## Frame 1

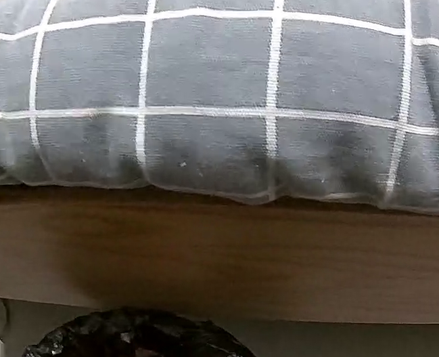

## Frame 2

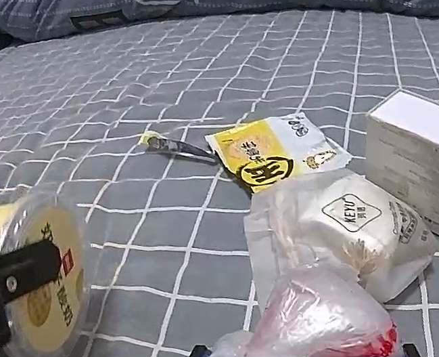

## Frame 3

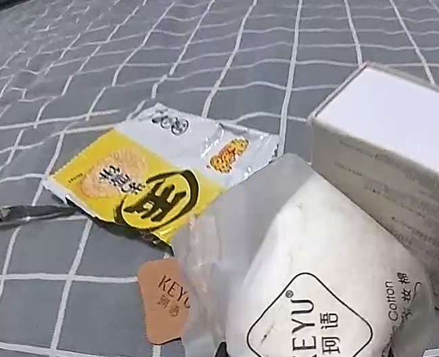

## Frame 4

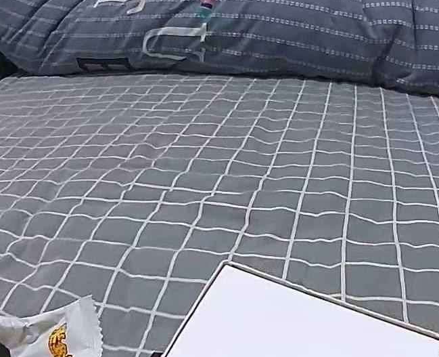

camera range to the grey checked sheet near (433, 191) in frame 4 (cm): 43.4
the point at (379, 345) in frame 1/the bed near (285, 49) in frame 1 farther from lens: point at (379, 345) in frame 1
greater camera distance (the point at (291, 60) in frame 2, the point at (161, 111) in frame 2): point at (291, 60) in frame 2
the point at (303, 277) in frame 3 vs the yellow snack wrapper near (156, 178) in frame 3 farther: yellow snack wrapper near (156, 178) in frame 3
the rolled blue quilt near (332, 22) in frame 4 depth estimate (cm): 71.4
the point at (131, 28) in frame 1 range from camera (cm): 15.3
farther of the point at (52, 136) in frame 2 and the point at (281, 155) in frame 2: point at (52, 136) in frame 2
